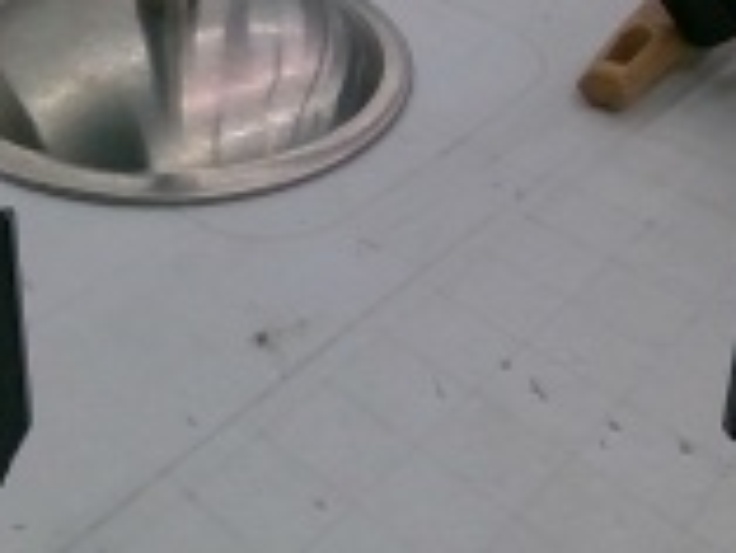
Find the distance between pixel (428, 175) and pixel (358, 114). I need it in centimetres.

Approximately 3 centimetres

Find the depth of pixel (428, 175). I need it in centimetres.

Approximately 28 centimetres

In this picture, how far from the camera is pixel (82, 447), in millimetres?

Approximately 199 millimetres

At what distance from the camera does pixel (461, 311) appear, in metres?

Approximately 0.24 metres

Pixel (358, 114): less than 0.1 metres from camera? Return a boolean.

False

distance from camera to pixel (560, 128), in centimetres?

Approximately 31 centimetres

